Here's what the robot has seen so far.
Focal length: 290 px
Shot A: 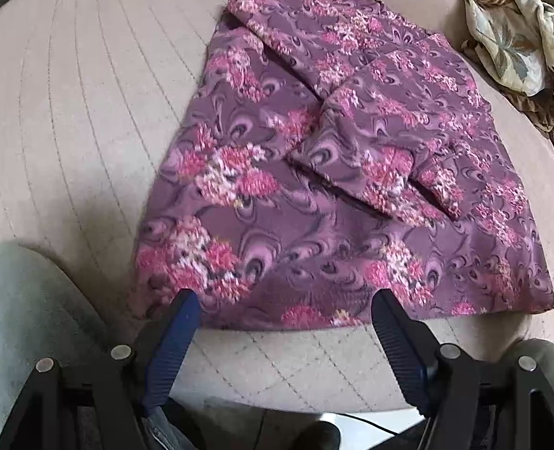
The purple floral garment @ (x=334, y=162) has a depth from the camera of 20.1 cm.
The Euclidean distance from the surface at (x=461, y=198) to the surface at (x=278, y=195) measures 17.3 cm.
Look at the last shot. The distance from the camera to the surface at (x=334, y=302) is 17.1 cm.
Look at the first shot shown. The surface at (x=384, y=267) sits 18.4 cm from the camera.
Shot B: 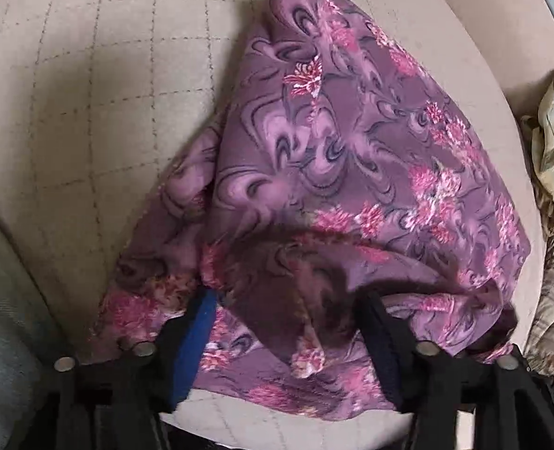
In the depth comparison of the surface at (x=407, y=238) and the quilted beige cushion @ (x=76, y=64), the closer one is the quilted beige cushion @ (x=76, y=64).
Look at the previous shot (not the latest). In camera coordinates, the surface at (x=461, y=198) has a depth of 23.0 cm.
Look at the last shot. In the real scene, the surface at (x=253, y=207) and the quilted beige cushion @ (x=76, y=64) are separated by 12.4 cm, point to point.
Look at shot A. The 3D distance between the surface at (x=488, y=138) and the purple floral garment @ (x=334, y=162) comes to 29.1 cm.
